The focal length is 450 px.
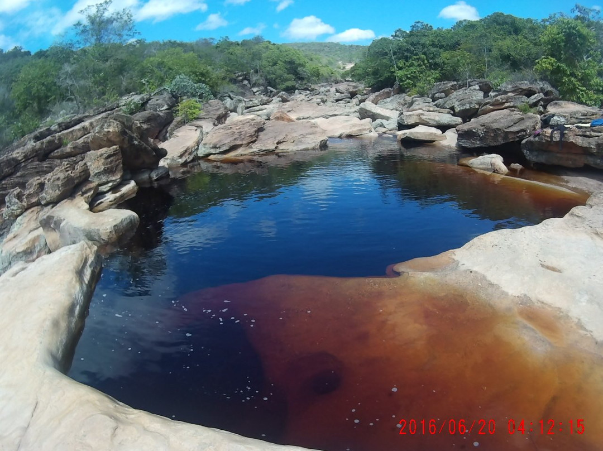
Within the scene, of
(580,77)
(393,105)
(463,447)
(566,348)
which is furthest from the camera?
(393,105)

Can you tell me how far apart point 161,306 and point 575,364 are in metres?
9.64

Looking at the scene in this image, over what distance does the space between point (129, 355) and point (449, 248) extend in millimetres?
10209

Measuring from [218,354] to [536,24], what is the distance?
3089 inches

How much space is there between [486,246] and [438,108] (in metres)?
28.8

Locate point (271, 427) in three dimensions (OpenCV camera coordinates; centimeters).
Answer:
(-51, 348, 777)

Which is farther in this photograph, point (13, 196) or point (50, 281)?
point (13, 196)

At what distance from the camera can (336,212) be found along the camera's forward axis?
1945cm

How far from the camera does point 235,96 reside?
5809 centimetres

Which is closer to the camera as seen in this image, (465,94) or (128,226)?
(128,226)

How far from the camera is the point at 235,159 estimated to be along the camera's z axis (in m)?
33.9

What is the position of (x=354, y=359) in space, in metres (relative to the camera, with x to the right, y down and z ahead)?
(1.10, 2.77, 9.36)

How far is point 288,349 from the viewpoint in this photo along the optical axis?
9.85 metres

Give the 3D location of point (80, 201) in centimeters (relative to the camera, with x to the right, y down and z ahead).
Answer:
(-1001, -110, 2047)

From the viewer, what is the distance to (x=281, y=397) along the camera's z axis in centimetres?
845

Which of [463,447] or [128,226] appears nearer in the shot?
[463,447]

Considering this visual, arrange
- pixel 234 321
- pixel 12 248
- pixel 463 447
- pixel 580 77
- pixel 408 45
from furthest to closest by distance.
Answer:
pixel 408 45, pixel 580 77, pixel 12 248, pixel 234 321, pixel 463 447

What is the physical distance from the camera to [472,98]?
119ft

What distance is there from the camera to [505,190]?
21391 mm

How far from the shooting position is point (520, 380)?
8492mm

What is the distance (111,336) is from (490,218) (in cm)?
1414

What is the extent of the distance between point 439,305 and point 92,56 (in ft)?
203

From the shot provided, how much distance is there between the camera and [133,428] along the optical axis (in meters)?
6.57
